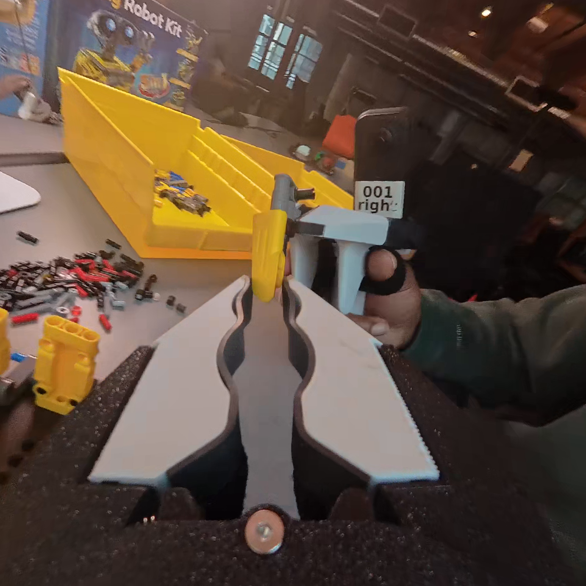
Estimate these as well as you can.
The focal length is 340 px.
Please identify which of the yellow bin at <131, 155> and the yellow curved plastic panel at <268, 256> is nearest the camera.
the yellow curved plastic panel
What's the z-distance of the kit box at <113, 31> from the camera? (in centimetres)
~54.3 centimetres
Give me the range from the camera to the spot at <282, 123>. (in centimetres)
~468.0 centimetres
Which is nearer in depth, the spot at <100, 387> or the spot at <114, 190>?
the spot at <100, 387>
Say how much deeper the spot at <448, 218> sits than the green sleeve at <527, 344>. (in centimetres)
~112.4 centimetres
the depth at the spot at <284, 399>? (in centimetres)
~28.7 centimetres
